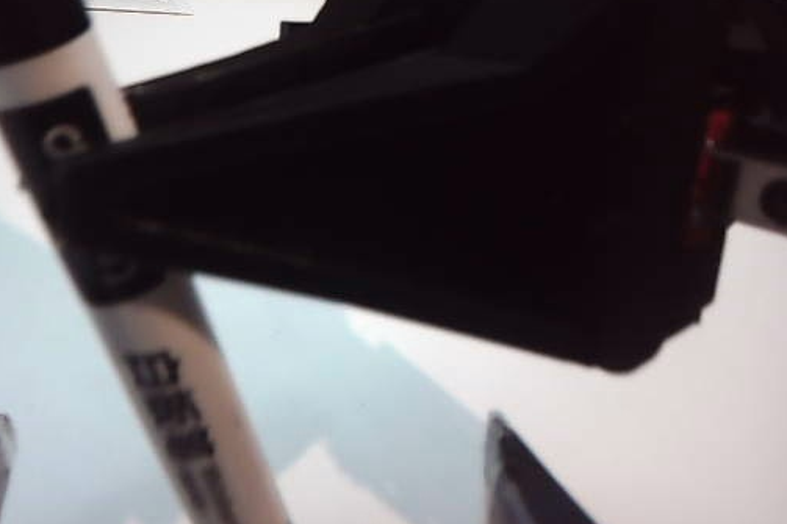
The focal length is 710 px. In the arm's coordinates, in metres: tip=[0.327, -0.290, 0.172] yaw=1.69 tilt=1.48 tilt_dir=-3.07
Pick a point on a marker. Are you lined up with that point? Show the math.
Marker: pixel (52, 89)
Where the gripper would land if lowered straight down: (205, 500)
Offset right in the picture ≈ -0.038 m
Offset up in the picture ≈ 0.013 m
Picture right, in the arm's axes = (cos(yaw), sin(yaw)) = (cos(1.69), sin(1.69)) = (-0.119, 0.993)
Picture up, in the arm's axes = (-sin(yaw), cos(yaw)) = (-0.993, -0.119)
Move = offset right · picture right + offset up · picture up = -0.038 · (-0.119, 0.993) + 0.013 · (-0.993, -0.119) = (-0.008, -0.039) m
Goal = tip + move = (0.327, -0.290) + (-0.008, -0.039) = (0.319, -0.329) m
Distance to move = √((-0.008)² + (-0.039)²) = 0.040 m
Lined up (within 0.02 m)? 0.040 ≥ 0.02, so no
